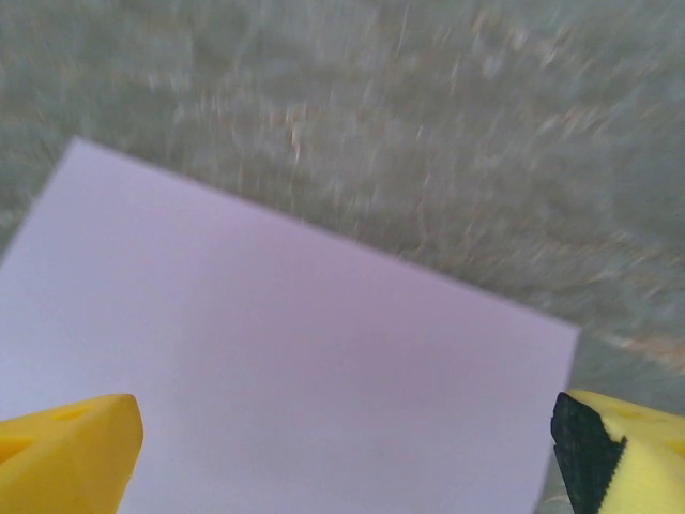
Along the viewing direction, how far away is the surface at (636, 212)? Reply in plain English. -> Estimated at 15.7 cm.
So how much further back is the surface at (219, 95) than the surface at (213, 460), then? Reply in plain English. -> Just about 3.2 cm.
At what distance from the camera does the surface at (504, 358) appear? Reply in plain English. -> It's 14.2 cm away.
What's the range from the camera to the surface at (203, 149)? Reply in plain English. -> It's roughly 15.9 cm from the lens.
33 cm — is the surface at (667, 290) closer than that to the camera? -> yes
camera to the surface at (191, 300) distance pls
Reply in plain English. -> The depth is 14.5 cm.
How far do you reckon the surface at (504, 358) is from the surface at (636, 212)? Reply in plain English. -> 7.7 cm
